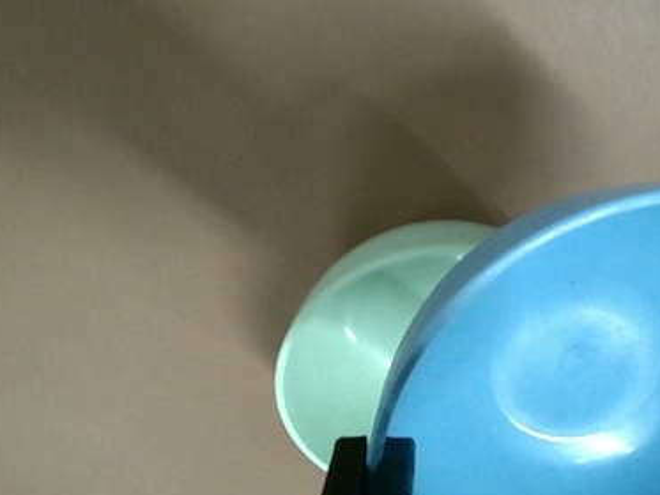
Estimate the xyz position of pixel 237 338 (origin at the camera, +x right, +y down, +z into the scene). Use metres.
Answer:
(-0.042, 0.042, 0.331)

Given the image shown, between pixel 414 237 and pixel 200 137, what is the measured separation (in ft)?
0.310

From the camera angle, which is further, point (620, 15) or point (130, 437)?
point (130, 437)

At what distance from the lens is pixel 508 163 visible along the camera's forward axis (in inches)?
10.94

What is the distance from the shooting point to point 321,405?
0.283 meters

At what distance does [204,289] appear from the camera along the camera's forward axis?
31.7 cm

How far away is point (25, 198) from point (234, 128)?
9.2cm

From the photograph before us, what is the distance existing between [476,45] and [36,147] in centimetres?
17.7

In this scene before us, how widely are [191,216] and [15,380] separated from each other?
130 mm

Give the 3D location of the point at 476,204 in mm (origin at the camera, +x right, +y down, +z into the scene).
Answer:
(63, -19, 289)

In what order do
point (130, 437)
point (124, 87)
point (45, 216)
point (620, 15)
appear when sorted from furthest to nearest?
point (130, 437) > point (45, 216) > point (124, 87) > point (620, 15)

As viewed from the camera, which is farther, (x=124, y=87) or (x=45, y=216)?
(x=45, y=216)

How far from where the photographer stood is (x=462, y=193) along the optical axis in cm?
28.6

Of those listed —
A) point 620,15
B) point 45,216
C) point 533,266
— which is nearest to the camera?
point 533,266

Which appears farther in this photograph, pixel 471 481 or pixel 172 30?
pixel 172 30

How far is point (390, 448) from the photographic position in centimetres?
15.4

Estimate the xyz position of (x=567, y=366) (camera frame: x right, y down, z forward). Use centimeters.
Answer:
(6.5, 3.3, 18.2)

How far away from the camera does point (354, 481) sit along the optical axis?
0.467ft

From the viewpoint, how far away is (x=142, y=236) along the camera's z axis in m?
0.303

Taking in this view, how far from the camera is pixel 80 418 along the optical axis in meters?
0.361

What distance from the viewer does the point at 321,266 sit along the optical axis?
0.308 meters

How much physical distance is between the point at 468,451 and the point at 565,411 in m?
0.030

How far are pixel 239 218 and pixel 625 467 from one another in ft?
0.593
